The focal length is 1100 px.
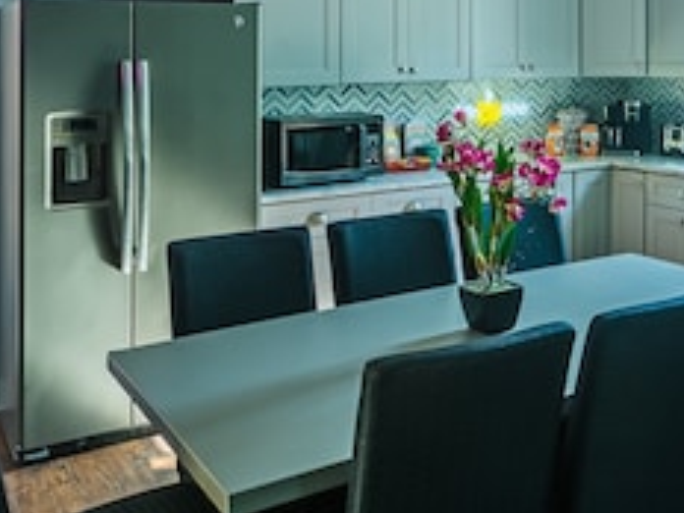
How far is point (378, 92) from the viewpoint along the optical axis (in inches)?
227

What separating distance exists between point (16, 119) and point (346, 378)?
2394 millimetres

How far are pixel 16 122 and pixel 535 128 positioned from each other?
295 centimetres

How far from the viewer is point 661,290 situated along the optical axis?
317 cm

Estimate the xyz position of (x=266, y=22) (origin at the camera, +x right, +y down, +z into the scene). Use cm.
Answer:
(-31, -105, 514)

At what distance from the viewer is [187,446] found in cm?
213

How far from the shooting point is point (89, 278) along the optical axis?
14.7ft

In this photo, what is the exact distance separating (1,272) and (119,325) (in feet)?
2.10

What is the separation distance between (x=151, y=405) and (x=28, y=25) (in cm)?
230

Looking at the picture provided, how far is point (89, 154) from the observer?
4421mm

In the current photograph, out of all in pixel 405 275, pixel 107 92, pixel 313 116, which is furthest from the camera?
pixel 313 116

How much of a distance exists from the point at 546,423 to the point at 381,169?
11.4 ft

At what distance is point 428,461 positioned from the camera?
1891 mm

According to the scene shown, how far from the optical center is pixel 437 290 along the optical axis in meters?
3.31

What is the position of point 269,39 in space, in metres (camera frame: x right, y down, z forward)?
(-0.30, -0.98, 5.15)

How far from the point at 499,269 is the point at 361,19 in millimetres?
2770

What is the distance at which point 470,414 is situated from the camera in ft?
6.22

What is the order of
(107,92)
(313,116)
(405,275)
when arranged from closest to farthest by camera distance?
(405,275)
(107,92)
(313,116)

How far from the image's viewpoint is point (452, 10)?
562cm

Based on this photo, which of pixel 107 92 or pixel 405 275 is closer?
pixel 405 275

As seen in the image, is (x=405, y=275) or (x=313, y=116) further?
(x=313, y=116)

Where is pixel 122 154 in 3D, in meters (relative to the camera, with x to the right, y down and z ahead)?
(-0.80, -0.38, 4.38)
